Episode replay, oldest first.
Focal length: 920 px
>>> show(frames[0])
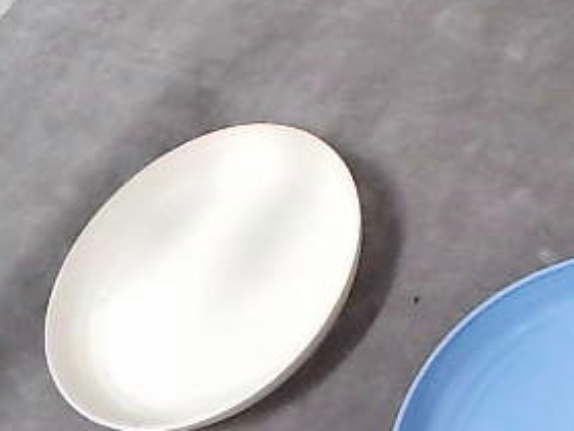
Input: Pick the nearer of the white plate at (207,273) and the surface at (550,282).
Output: the surface at (550,282)
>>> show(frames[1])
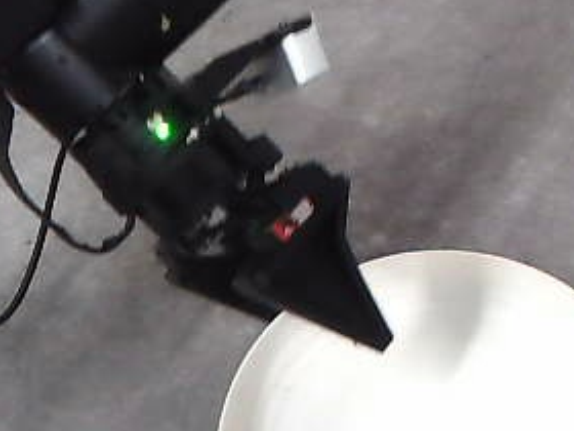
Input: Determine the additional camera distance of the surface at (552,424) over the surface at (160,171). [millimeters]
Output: 73 millimetres
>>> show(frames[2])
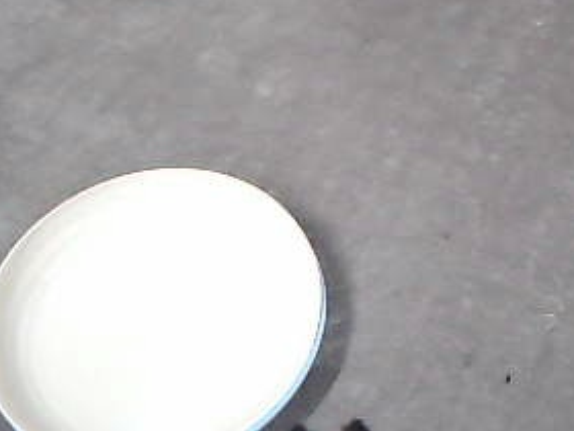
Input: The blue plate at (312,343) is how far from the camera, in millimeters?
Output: 525 millimetres
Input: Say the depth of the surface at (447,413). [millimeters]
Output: 498 millimetres
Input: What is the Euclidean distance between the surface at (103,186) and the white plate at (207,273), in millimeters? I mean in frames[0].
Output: 144 millimetres
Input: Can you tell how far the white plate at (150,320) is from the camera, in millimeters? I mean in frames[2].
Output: 558 millimetres
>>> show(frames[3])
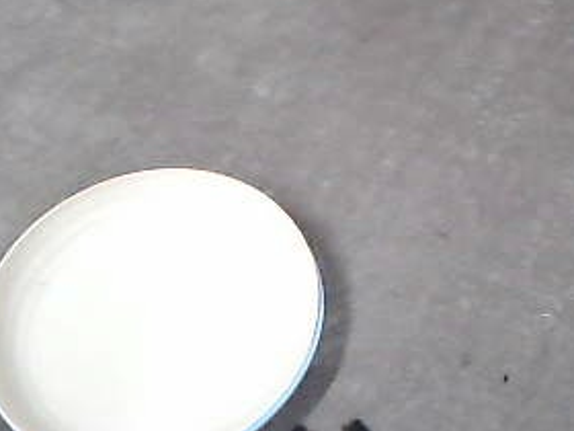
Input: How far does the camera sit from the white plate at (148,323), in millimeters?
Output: 557 millimetres
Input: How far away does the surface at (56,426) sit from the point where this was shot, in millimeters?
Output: 522 millimetres
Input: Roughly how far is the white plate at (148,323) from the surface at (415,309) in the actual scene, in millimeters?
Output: 160 millimetres
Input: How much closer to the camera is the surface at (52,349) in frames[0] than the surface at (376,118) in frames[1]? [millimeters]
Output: 88 millimetres
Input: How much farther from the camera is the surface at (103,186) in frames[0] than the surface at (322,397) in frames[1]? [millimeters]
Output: 170 millimetres
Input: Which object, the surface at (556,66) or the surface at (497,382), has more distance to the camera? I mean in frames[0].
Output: the surface at (556,66)
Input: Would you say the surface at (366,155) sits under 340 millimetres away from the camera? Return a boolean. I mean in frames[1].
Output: false
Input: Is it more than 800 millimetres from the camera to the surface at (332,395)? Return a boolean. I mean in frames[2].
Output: false
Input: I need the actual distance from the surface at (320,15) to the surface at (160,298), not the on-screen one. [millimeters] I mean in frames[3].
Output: 283 millimetres
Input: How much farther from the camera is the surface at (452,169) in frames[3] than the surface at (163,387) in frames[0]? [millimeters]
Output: 113 millimetres
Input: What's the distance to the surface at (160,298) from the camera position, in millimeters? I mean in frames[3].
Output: 566 millimetres
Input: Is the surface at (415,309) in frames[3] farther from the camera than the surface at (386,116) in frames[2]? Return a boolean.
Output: false
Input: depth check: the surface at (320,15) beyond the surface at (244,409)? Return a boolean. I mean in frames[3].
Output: true
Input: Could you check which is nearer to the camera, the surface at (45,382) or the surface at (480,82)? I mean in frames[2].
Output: the surface at (45,382)
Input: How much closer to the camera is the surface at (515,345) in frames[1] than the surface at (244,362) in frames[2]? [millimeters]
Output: 74 millimetres
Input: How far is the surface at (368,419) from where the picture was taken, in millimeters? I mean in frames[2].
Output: 504 millimetres
